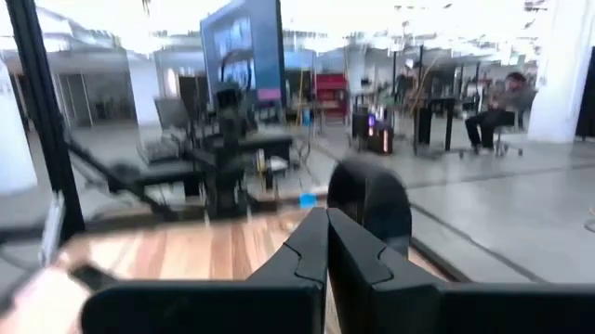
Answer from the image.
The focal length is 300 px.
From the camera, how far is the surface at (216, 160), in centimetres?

It's 74.8 centimetres away.

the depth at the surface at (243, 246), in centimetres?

The camera is 65.3 centimetres from the surface at (243, 246).

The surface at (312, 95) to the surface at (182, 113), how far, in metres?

2.414 metres

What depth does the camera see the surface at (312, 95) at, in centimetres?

That's 523.7 centimetres.

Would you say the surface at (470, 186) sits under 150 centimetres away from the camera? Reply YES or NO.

NO

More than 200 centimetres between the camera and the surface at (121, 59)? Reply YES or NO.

YES

